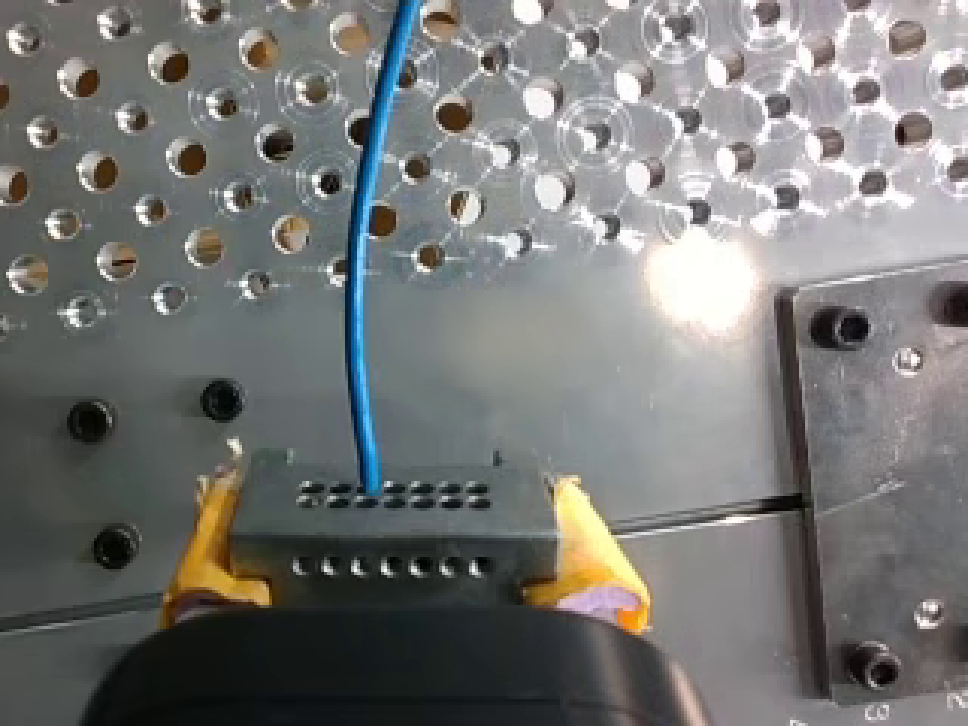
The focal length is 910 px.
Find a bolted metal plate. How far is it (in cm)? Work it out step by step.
Position in the image: (902, 406)
Edges: (894, 274), (940, 689)
Apparent size = √((940 − 894)² + (689 − 274)²) = 418 px
Real size ≈ 9.9 cm
Distance = focal length × real size / apparent size = 910 × 9.9 / 418 = 21.6 cm
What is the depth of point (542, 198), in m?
0.206
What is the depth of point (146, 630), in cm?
21.8
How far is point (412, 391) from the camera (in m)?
0.210
